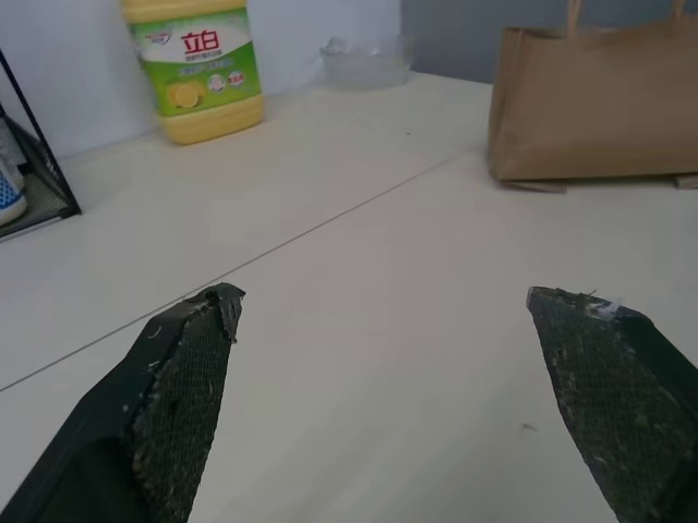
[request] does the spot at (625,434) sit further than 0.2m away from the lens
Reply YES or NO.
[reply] NO.
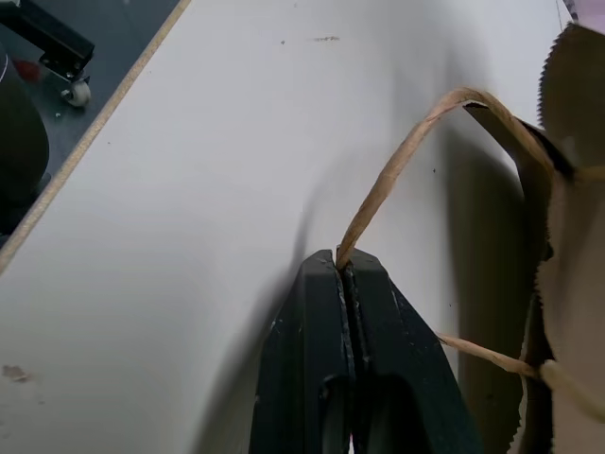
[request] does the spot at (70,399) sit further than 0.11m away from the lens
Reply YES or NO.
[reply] NO.
